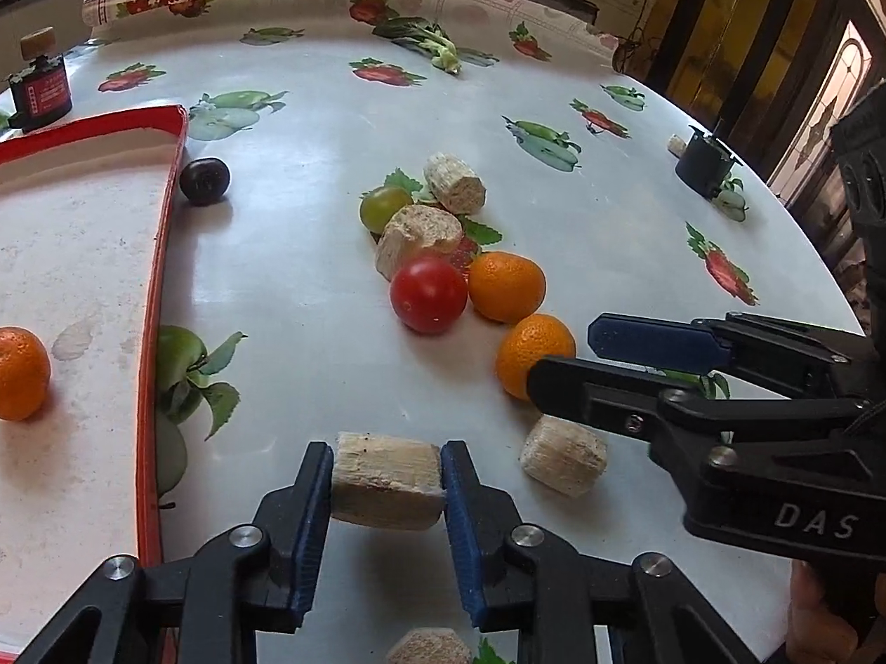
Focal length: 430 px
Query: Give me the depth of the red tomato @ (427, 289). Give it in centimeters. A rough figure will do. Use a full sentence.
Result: By my estimate, the red tomato @ (427, 289) is 17 cm from the camera.
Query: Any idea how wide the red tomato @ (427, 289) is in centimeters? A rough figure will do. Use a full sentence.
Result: The estimated width of the red tomato @ (427, 289) is 3 cm.
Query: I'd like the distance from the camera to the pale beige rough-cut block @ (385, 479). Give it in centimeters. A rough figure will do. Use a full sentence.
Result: By my estimate, the pale beige rough-cut block @ (385, 479) is 11 cm from the camera.
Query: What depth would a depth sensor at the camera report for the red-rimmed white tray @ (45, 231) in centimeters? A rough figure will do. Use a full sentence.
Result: By my estimate, the red-rimmed white tray @ (45, 231) is 19 cm from the camera.
